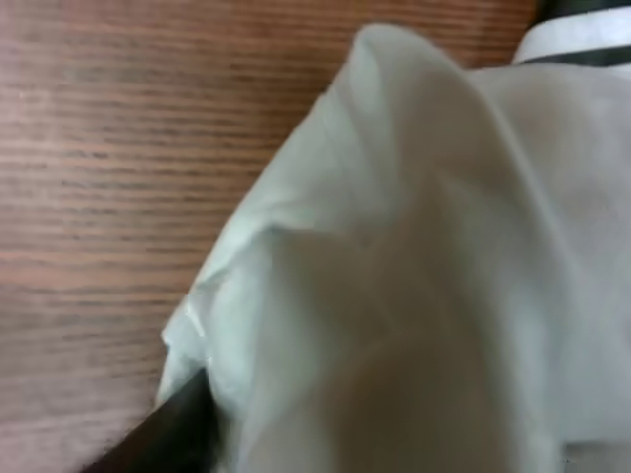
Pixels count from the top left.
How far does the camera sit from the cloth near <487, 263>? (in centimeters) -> It's roughly 9.1 centimeters from the lens.
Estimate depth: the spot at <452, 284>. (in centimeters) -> Maybe 9.2 centimeters.
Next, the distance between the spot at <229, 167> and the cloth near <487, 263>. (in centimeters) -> I get 6.1 centimeters.
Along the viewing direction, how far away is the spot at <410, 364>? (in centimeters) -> Approximately 8.6 centimeters.
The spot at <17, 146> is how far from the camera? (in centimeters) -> Somewhere near 8.9 centimeters.
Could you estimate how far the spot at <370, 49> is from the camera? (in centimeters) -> About 9.6 centimeters.
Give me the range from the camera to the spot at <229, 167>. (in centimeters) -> Its depth is about 9.7 centimeters.
